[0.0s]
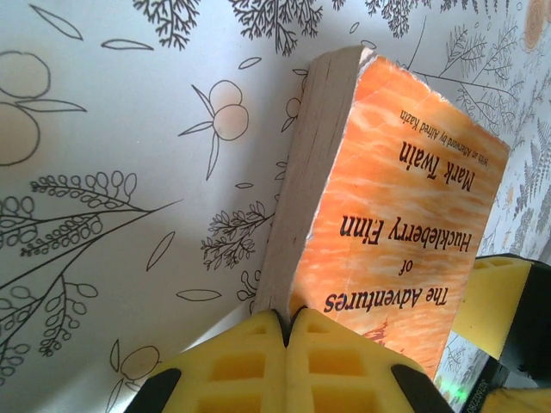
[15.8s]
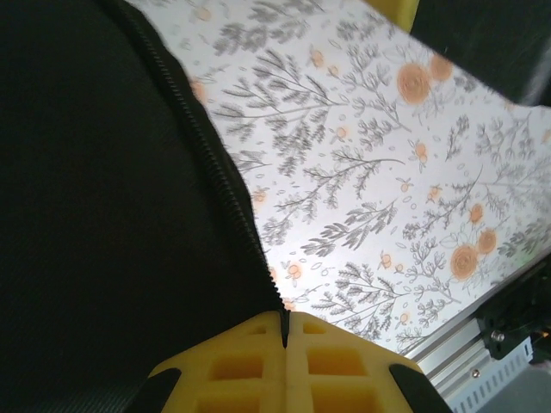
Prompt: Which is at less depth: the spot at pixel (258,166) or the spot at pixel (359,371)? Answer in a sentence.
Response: Of the spot at pixel (258,166) and the spot at pixel (359,371), the shallower in depth is the spot at pixel (359,371).

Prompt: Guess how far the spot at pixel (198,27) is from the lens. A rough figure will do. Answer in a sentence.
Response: The photo places the spot at pixel (198,27) at a depth of 25 centimetres.

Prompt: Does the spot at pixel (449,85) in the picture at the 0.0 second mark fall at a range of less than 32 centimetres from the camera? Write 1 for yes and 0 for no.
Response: 1

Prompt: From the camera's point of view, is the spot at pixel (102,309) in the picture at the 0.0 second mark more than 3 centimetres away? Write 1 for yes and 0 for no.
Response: 1

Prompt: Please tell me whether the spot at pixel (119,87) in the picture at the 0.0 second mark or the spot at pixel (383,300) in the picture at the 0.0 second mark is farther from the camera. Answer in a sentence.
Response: From the camera's viewpoint, the farther of the spot at pixel (119,87) in the picture at the 0.0 second mark and the spot at pixel (383,300) in the picture at the 0.0 second mark is the spot at pixel (383,300) in the picture at the 0.0 second mark.

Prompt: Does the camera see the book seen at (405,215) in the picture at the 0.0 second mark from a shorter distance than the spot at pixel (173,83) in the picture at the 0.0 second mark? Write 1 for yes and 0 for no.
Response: 0

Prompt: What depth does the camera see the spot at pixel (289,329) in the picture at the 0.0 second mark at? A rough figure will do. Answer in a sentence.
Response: The camera sees the spot at pixel (289,329) in the picture at the 0.0 second mark at a depth of 9 centimetres.

